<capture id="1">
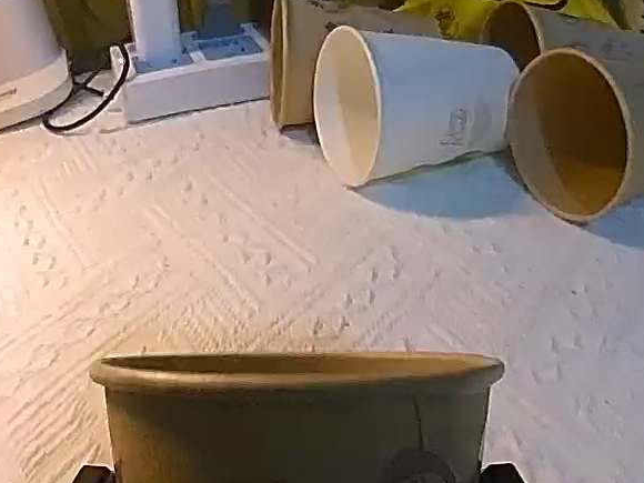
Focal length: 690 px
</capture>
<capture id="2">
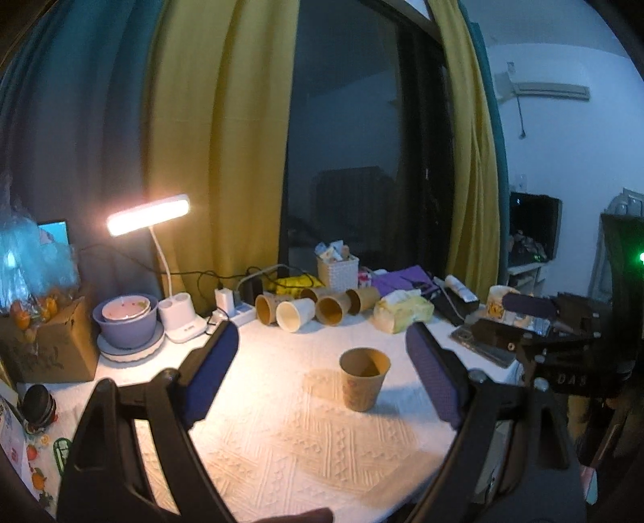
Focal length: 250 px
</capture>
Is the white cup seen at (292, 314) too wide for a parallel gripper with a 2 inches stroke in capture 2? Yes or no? Yes.
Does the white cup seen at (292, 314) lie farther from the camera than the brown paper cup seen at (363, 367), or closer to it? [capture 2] Farther.
